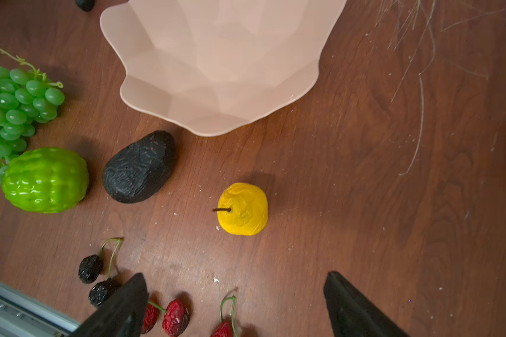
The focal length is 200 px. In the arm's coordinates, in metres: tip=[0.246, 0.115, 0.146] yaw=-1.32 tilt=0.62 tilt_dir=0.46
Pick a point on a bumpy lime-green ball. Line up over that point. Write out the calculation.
Bumpy lime-green ball: pixel (45, 180)
Spot straight below the gripper: (252, 234)
Offset right in the image ≈ -0.220 m
Offset up in the image ≈ 0.059 m
Image right, in the arm's axes = (cos(yaw), sin(yaw)) = (cos(-1.32), sin(-1.32)) = (0.248, -0.969)
Image up, in the arm's axes = (-sin(yaw), cos(yaw)) = (0.969, 0.248)
Move = offset right × image right + offset up × image up = -0.220 × (0.248, -0.969) + 0.059 × (0.969, 0.248) = (0.003, 0.228) m
New position = tip + move = (0.246, 0.115) + (0.003, 0.228) = (0.249, 0.343) m
Length of the move = √(0.003² + 0.228²) = 0.228 m
Lined up before the move (within 0.02 m)? 0.228 ≥ 0.02, so no
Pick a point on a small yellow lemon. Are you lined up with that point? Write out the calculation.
Small yellow lemon: pixel (244, 209)
Spot straight below the gripper: (252, 234)
Offset right in the image ≈ -0.004 m
Offset up in the image ≈ 0.029 m
Image right, in the arm's axes = (cos(yaw), sin(yaw)) = (cos(-1.32), sin(-1.32)) = (0.248, -0.969)
Image up, in the arm's axes = (-sin(yaw), cos(yaw)) = (0.969, 0.248)
Move = offset right × image right + offset up × image up = -0.004 × (0.248, -0.969) + 0.029 × (0.969, 0.248) = (0.027, 0.011) m
New position = tip + move = (0.246, 0.115) + (0.027, 0.011) = (0.273, 0.126) m
Length of the move = √(0.027² + 0.011²) = 0.029 m
Lined up (within 0.02 m)? 0.029 ≥ 0.02, so no
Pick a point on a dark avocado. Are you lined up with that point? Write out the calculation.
Dark avocado: pixel (139, 167)
Spot straight below the gripper: (252, 234)
Offset right in the image ≈ -0.113 m
Offset up in the image ≈ 0.070 m
Image right, in the arm's axes = (cos(yaw), sin(yaw)) = (cos(-1.32), sin(-1.32)) = (0.248, -0.969)
Image up, in the arm's axes = (-sin(yaw), cos(yaw)) = (0.969, 0.248)
Move = offset right × image right + offset up × image up = -0.113 × (0.248, -0.969) + 0.070 × (0.969, 0.248) = (0.040, 0.127) m
New position = tip + move = (0.246, 0.115) + (0.040, 0.127) = (0.286, 0.242) m
Length of the move = √(0.040² + 0.127²) = 0.133 m
Lined up (within 0.02 m)? 0.133 ≥ 0.02, so no
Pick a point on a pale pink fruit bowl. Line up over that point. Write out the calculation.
Pale pink fruit bowl: pixel (224, 91)
Spot straight below the gripper: (252, 234)
Offset right in the image ≈ -0.031 m
Offset up in the image ≈ 0.164 m
Image right, in the arm's axes = (cos(yaw), sin(yaw)) = (cos(-1.32), sin(-1.32)) = (0.248, -0.969)
Image up, in the arm's axes = (-sin(yaw), cos(yaw)) = (0.969, 0.248)
Move = offset right × image right + offset up × image up = -0.031 × (0.248, -0.969) + 0.164 × (0.969, 0.248) = (0.151, 0.071) m
New position = tip + move = (0.246, 0.115) + (0.151, 0.071) = (0.397, 0.186) m
Length of the move = √(0.151² + 0.071²) = 0.167 m
Lined up before the move (within 0.02 m)? 0.167 ≥ 0.02, so no
